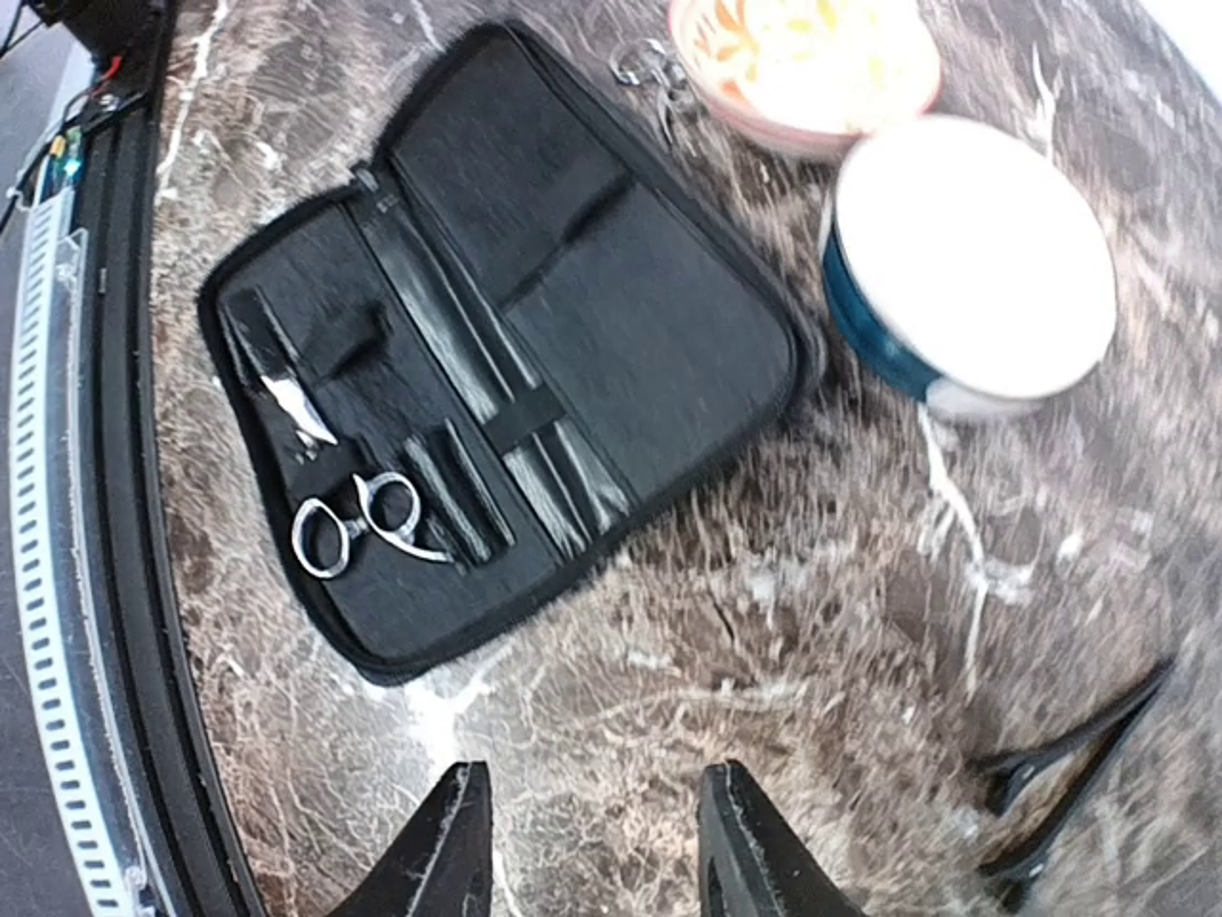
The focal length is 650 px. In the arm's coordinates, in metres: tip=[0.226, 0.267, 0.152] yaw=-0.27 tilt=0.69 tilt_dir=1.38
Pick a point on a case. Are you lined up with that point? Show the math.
Case: pixel (354, 526)
Where the gripper would land if lowered vertically: (624, 695)
Error right in the image ≈ -0.101 m
Error up in the image ≈ 0.061 m
Image right, in the arm's axes = (cos(yaw), sin(yaw)) = (cos(-0.27), sin(-0.27)) = (0.964, -0.267)
Image up, in the arm's axes = (-sin(yaw), cos(yaw)) = (0.267, 0.964)
Move = error right · image right + error up · image up = -0.101 · (0.964, -0.267) + 0.061 · (0.267, 0.964) = (-0.081, 0.086) m
Goal = tip + move = (0.226, 0.267) + (-0.081, 0.086) = (0.145, 0.353) m
Distance to move = √((-0.081)² + 0.086²) = 0.118 m
Lined up (within 0.02 m)? 0.118 ≥ 0.02, so no
